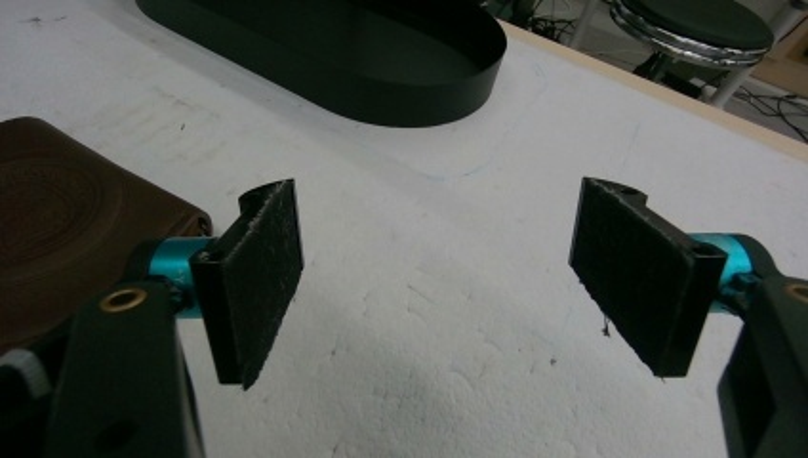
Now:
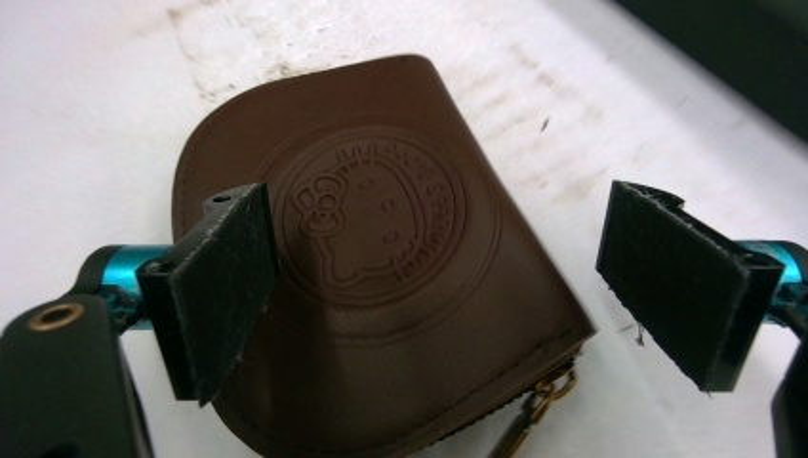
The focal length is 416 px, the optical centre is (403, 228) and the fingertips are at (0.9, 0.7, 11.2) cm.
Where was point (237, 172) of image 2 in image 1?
out of view
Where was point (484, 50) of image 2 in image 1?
[133, 93]
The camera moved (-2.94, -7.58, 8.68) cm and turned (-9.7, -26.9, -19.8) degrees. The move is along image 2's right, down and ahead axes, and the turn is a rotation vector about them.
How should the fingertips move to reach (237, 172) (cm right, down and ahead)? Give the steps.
Match in image 1: out of view, so can't triangulate
Estimated depth ≈ 11.0 cm
Right of the camera = (x - centre x) · depth / focal length = (237 - 403) · 11.0 / 416 = -4.4 cm
Down from the camera = (y - centre y) · depth / focal length = (172 - 228) · 11.0 / 416 = -1.5 cm
Offset = (right, down, depth) - fingertips = (-4.4, -1.5, 11.0) - (0.9, 0.7, 11.2) = (-5.3, -2.2, -0.2) cm
Between the fingers? no
